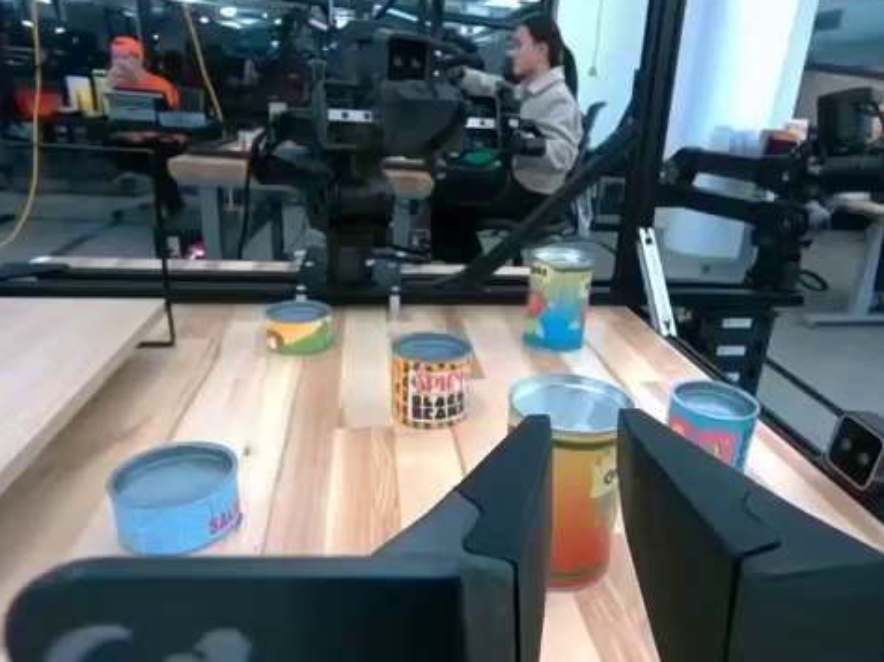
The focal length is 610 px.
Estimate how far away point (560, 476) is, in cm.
30.3
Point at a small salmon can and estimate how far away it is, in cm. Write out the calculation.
Pixel: (299, 317)
Edge pixels: (267, 327), (332, 327)
Span in pixels = 332 − 267 = 65 px
Physical span ≈ 6.1 cm
Distance = focal length × physical span ÷ span in pixels = 610 × 6.1 ÷ 65 = 57.2 cm
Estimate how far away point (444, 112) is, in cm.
53.3
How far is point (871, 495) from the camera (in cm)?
42.9
